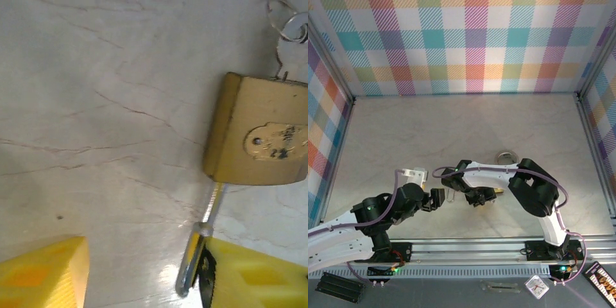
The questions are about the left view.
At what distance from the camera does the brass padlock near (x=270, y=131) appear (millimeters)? 92 mm.
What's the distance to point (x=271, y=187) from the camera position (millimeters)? 134 mm.
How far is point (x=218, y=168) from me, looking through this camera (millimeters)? 96 mm.
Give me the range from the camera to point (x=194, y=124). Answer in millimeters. 95 mm.
